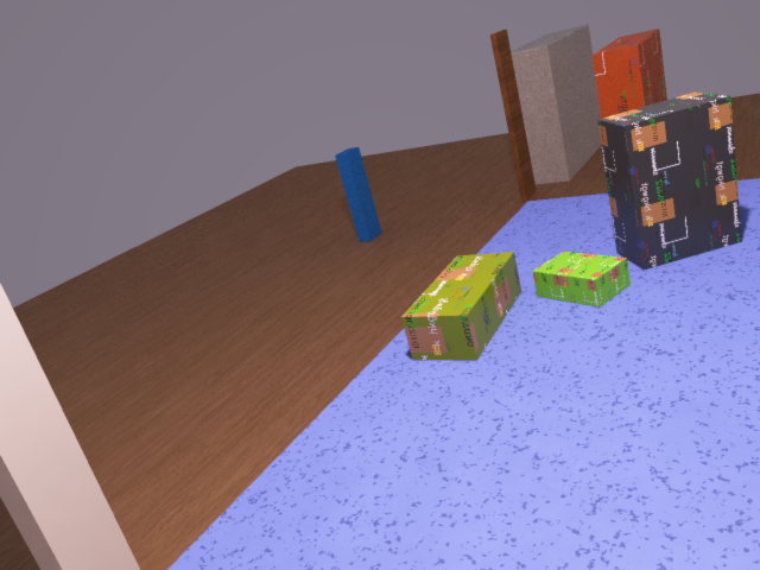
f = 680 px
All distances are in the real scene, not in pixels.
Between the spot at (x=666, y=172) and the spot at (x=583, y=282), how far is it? 21.7 cm
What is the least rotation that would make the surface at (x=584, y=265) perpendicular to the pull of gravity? 0°
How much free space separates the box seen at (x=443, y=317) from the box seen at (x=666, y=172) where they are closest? 18.6 cm
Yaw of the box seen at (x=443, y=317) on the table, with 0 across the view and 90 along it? 63°
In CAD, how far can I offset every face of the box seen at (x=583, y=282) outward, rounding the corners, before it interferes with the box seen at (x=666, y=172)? 5.4 cm
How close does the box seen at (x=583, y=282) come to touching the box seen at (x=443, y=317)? 3.2 cm
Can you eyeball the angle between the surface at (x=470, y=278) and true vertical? 90°
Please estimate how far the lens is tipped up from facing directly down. 70°
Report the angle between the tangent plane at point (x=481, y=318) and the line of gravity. 0°
